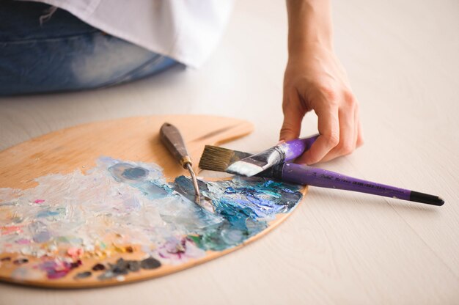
1. What depth would a depth sensor at the camera report for the wooden handle of palette knife at column 174, row 143? A rough figure will do.
Approximately 83 centimetres
2. Find the distance between the purple brush handle at column 339, row 182 and the paintbrush at column 311, row 176. A rough figure will do.
Approximately 3 centimetres
3. what depth is the paintbrush at column 311, row 176 at
A rough figure will do.
Approximately 80 centimetres
